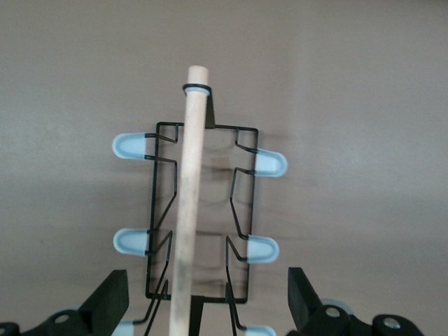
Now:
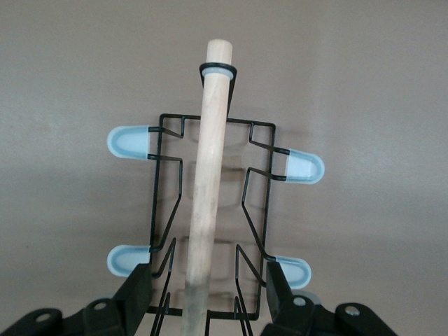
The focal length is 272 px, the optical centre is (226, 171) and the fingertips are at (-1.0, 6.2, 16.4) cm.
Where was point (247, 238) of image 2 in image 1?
[235, 231]
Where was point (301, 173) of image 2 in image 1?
[268, 168]
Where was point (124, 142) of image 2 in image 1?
[125, 145]
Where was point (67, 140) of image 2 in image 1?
[76, 147]
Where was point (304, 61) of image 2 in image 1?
[283, 73]
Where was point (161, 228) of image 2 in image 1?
[158, 223]
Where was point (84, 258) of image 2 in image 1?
[91, 251]
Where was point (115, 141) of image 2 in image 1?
[118, 145]
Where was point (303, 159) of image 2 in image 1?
[269, 157]
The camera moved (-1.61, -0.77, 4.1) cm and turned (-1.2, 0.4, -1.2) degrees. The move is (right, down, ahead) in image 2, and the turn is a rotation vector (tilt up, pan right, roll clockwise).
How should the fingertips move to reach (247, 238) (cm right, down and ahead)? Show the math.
Match in image 1: (235, 231)
Lens distortion: small
Without the rotation = (235, 231) rotated by (1.2, -0.4, 1.2) degrees = (232, 225)
Parallax in x = 232 − 247 = -15 px
Pixels from centre = 232 − 226 = 6 px
Depth = (focal length × move right − pixels from centre × move ahead) ÷ parallax = (272 × (-1.61) − 6 × 4.1) ÷ (-15) = (-437.92 − 24.6) ÷ (-15) = -462.52 ÷ (-15) = 30.8 cm
Right of the camera = (x − centre x) × depth ÷ focal length = (247 − 226) × 30.8 ÷ 272 = 2.4 cm
Down from the camera = (y − centre y) × depth ÷ focal length = (238 − 171) × 30.8 ÷ 272 = 7.6 cm
From the fingertips = (right, down, depth) − fingertips = (2.4, 7.6, 30.8) − (-1.0, 6.2, 16.4) = (3.4, 1.4, 14.4) cm
Is that point where the fingertips would close? no
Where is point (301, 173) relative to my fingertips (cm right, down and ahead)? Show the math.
Match in image 1: (268, 168)
Lens distortion: small
Without the rotation = (268, 168) rotated by (1.2, -0.4, 1.2) degrees = (266, 163)
Parallax in x = 266 − 301 = -35 px
Pixels from centre = 266 − 226 = 40 px
Depth = (focal length × move right − pixels from centre × move ahead) ÷ parallax = (272 × (-1.61) − 40 × 4.1) ÷ (-35) = (-437.92 − 164) ÷ (-35) = -601.92 ÷ (-35) = 17.2 cm
Right of the camera = (x − centre x) × depth ÷ focal length = (301 − 226) × 17.2 ÷ 272 = 4.7 cm
Down from the camera = (y − centre y) × depth ÷ focal length = (173 − 171) × 17.2 ÷ 272 = 0.1 cm
From the fingertips = (right, down, depth) − fingertips = (4.7, 0.1, 17.2) − (-1.0, 6.2, 16.4) = (5.7, -6.1, 0.8) cm
Is that point where the fingertips would close? no
